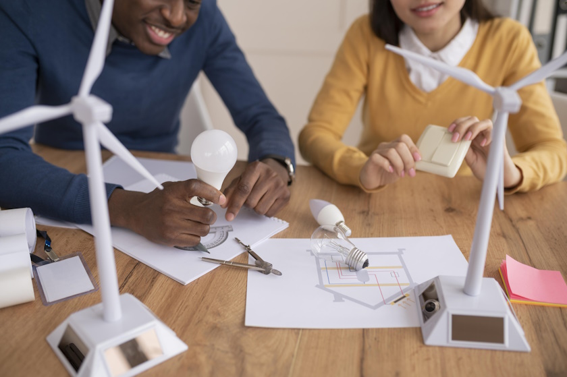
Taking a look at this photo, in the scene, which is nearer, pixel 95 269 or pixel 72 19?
pixel 95 269

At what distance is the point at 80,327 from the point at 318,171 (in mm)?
808

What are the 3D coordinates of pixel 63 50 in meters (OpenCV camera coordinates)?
(-0.59, -0.37, 1.29)

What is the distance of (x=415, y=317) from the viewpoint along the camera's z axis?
2.39 ft

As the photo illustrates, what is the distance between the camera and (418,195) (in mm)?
1159

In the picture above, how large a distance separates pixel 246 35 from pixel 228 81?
145cm

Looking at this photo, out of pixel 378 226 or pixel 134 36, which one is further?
pixel 134 36

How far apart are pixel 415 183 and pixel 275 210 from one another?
0.40 m

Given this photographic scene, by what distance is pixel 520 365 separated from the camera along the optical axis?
25.3 inches

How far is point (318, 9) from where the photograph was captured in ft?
8.96

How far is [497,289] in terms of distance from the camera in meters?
0.71

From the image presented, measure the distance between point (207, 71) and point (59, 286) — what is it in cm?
96

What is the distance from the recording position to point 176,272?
2.74ft

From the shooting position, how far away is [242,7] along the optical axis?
2818mm

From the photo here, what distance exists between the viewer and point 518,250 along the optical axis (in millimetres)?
921

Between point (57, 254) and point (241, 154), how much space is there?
7.61 feet

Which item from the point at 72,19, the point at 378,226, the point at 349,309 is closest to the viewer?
the point at 349,309

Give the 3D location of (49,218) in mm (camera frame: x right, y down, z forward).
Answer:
(-490, 64, 1016)

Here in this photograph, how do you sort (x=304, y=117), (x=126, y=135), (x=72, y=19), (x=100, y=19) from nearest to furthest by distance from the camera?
(x=100, y=19), (x=72, y=19), (x=126, y=135), (x=304, y=117)

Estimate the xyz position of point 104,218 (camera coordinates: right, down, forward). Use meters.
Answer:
(-0.22, 0.04, 0.59)

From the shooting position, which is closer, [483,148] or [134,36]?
[483,148]

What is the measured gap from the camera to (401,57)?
4.89 feet

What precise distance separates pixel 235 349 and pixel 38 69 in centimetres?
103
